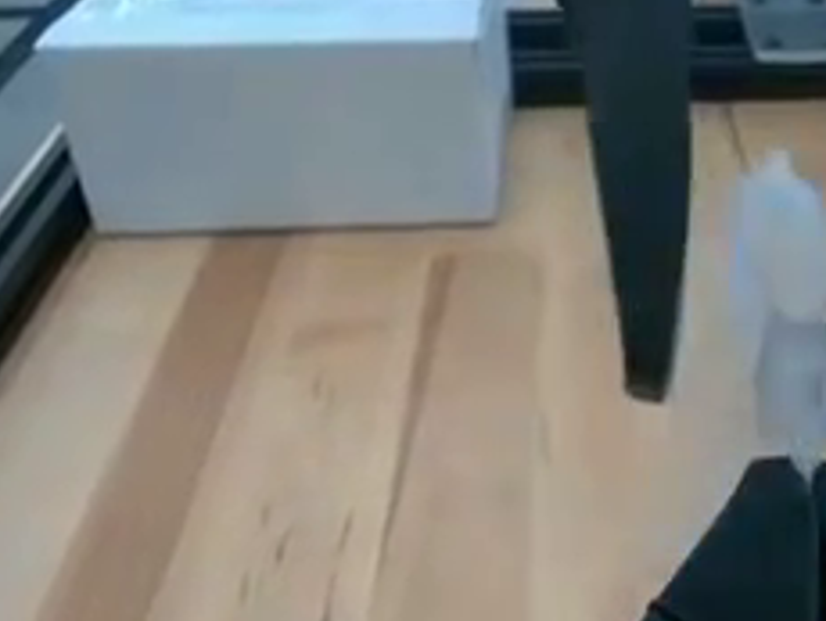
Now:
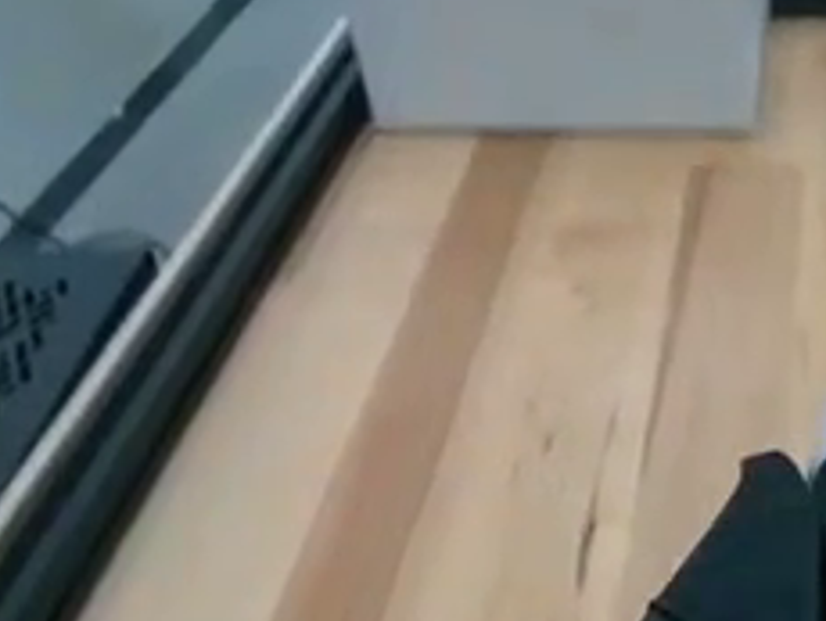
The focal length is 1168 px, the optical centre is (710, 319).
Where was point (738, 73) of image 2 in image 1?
[478, 164]
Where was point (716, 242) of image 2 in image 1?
[459, 330]
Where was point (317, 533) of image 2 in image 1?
out of view
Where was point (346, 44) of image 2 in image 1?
[62, 147]
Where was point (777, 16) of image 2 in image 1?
[519, 106]
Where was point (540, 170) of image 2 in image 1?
[276, 268]
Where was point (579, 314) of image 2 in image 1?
[317, 412]
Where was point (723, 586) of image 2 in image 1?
on the gripper
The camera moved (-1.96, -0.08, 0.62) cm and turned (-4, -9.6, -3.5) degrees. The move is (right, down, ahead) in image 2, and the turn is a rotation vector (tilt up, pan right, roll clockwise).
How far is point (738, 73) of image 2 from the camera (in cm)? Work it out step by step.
Match in image 1: (478, 164)
Lens distortion: small
Corrected for the turn = (478, 164) rotated by (4, 9.6, 3.5) degrees = (687, 76)
Disparity in x = 687 − 738 = -51 px
Pixels from centre = 687 − 710 = -23 px
Depth = (focal length × move right − pixels from centre × move ahead) ÷ disparity = (1168 × (-1.96) − (-23) × 0.62) ÷ (-51) = (-2289.28 − (-14.26)) ÷ (-51) = -2275.02 ÷ (-51) = 44.6 cm
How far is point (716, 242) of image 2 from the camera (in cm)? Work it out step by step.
Match in image 1: (459, 330)
Lens distortion: small
Corrected for the turn = (459, 330) rotated by (4, 9.6, 3.5) degrees = (660, 240)
Disparity in x = 660 − 716 = -56 px
Pixels from centre = 660 − 710 = -50 px
Depth = (focal length × move right − pixels from centre × move ahead) ÷ disparity = (1168 × (-1.96) − (-50) × 0.62) ÷ (-56) = (-2289.28 − (-31)) ÷ (-56) = -2258.28 ÷ (-56) = 40.3 cm
